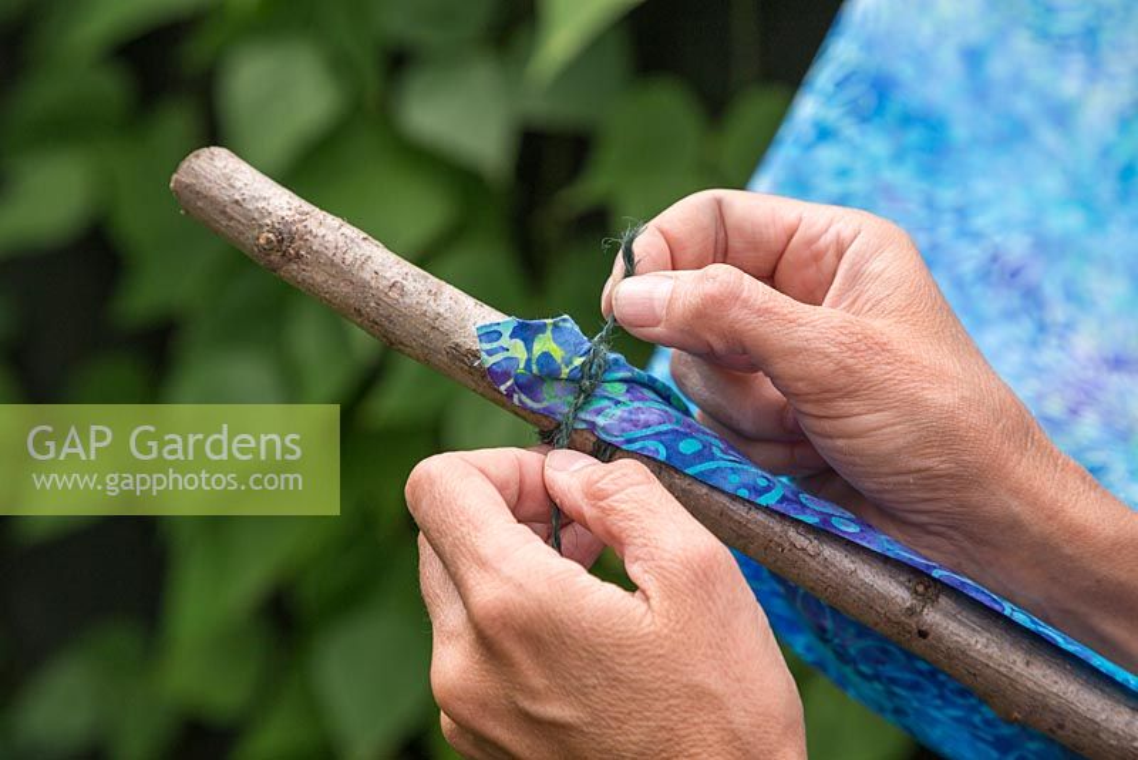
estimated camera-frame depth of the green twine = 51.5cm
